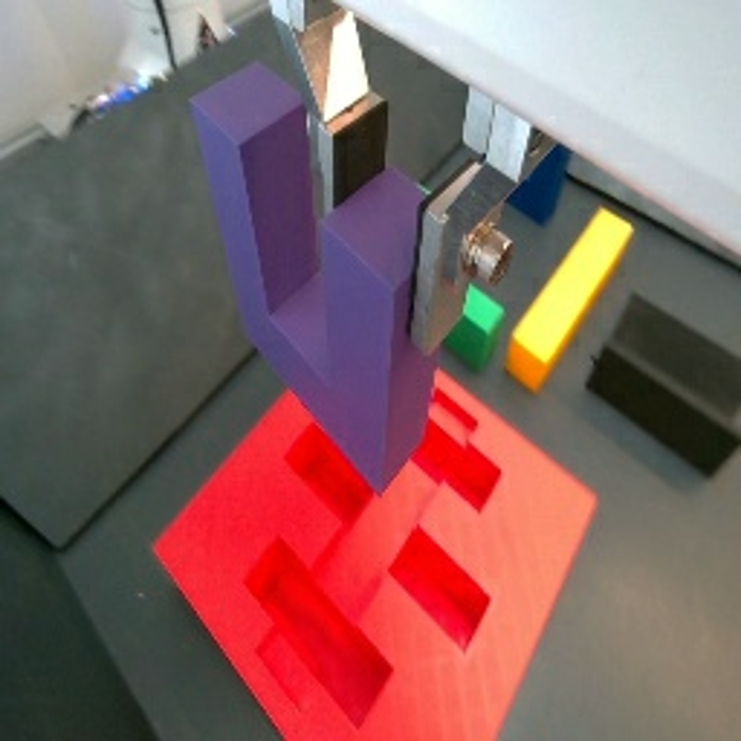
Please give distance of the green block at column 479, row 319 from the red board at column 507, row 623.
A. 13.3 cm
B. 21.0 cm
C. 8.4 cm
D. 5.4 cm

B. 21.0 cm

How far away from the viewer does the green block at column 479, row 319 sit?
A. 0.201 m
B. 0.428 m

B. 0.428 m

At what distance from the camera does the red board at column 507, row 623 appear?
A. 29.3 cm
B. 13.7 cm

A. 29.3 cm

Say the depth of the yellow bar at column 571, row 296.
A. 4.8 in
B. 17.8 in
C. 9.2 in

B. 17.8 in

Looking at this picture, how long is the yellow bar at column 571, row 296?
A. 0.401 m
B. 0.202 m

B. 0.202 m

